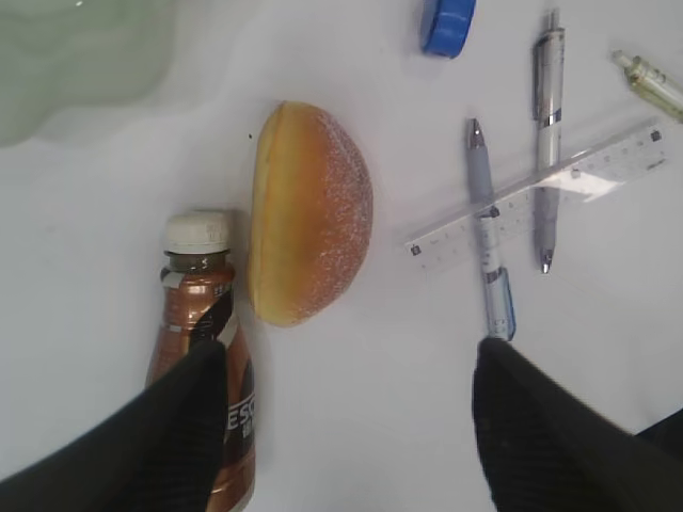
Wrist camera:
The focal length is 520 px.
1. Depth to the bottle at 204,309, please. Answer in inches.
Approx. 10.4 inches.
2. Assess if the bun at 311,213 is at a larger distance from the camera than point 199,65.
No.
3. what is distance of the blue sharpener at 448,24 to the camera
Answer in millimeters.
Approx. 261 millimeters.
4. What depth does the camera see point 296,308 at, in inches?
Approx. 10.3 inches.
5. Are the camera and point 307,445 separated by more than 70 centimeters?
No.
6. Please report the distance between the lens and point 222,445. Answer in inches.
Approx. 4.5 inches.
